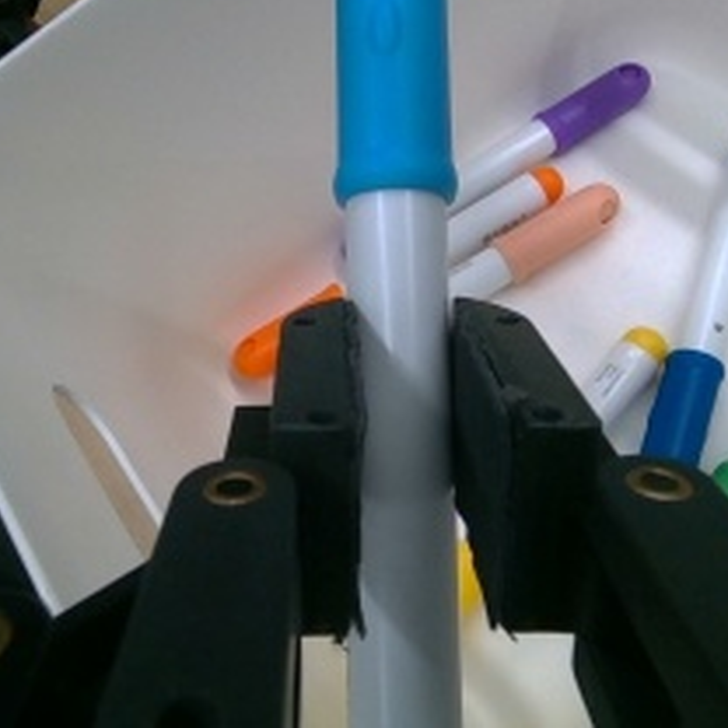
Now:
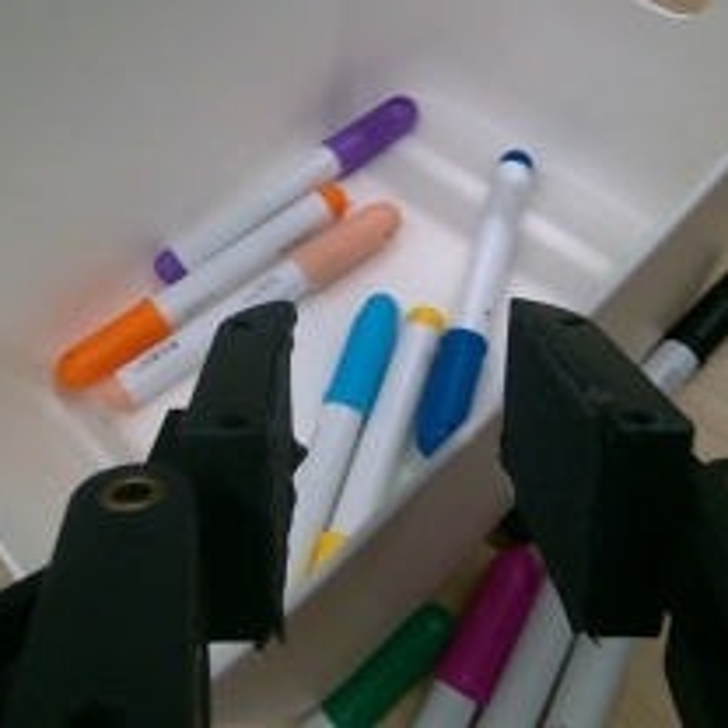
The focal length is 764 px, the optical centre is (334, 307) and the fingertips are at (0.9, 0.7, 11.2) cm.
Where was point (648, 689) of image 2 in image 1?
out of view
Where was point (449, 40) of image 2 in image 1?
out of view
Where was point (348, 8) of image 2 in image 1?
out of view
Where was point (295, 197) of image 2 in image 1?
[504, 179]
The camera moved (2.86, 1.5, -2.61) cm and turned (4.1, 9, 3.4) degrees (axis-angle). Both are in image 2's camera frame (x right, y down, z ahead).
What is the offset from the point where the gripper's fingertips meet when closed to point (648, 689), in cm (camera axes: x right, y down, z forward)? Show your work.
Same point in image 1: out of view, so can't triangulate
Depth ≈ 22.7 cm
Right of the camera ≈ 9.4 cm
Down from the camera ≈ 11.5 cm
From the fingertips = (right, down, depth) − fingertips = (9.4, 11.5, 22.7) − (0.9, 0.7, 11.2) = (8.5, 10.8, 11.5) cm
Between the fingers? no
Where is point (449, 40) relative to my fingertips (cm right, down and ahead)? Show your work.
Same point in image 1: out of view, so can't triangulate
Depth ≈ 30.8 cm
Right of the camera = (x − centre x) × depth ÷ focal length = (449 − 334) × 30.8 ÷ 764 = 4.6 cm
Down from the camera = (y − centre y) × depth ÷ focal length = (40 − 307) × 30.8 ÷ 764 = -10.8 cm
From the fingertips = (right, down, depth) − fingertips = (4.6, -10.8, 30.8) − (0.9, 0.7, 11.2) = (3.7, -11.5, 19.6) cm
Between the fingers? no
